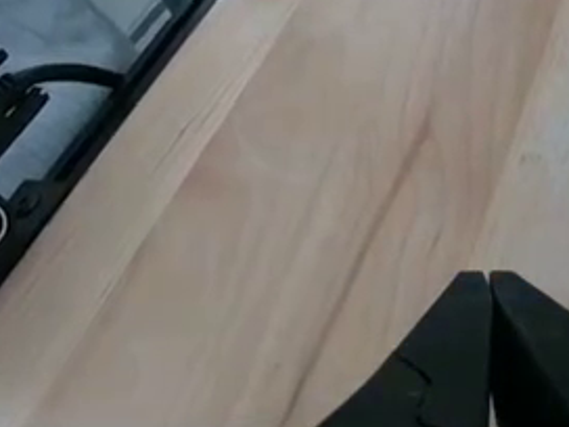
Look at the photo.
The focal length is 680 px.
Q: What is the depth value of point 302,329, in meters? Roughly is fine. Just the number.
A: 0.15
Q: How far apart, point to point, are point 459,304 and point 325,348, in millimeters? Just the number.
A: 57
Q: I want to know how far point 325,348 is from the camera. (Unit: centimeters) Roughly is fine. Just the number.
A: 14
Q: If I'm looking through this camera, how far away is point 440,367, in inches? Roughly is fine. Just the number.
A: 3
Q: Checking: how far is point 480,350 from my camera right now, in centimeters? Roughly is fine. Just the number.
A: 7
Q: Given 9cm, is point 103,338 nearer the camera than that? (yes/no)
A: No
